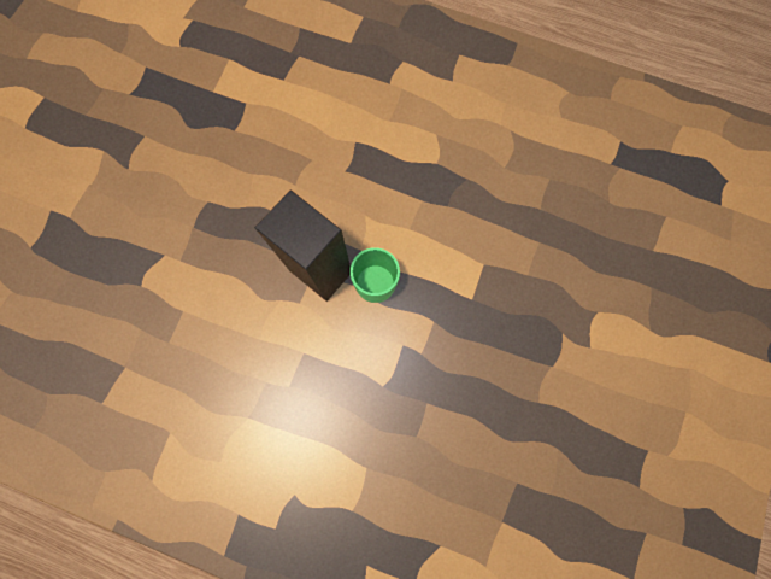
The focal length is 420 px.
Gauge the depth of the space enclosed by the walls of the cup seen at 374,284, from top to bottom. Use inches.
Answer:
1.9 inches.
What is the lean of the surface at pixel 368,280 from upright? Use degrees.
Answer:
90°.
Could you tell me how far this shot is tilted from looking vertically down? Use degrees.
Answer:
12°.
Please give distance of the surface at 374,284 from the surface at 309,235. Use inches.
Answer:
5.5 inches.
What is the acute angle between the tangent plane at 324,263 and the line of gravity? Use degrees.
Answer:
0°.
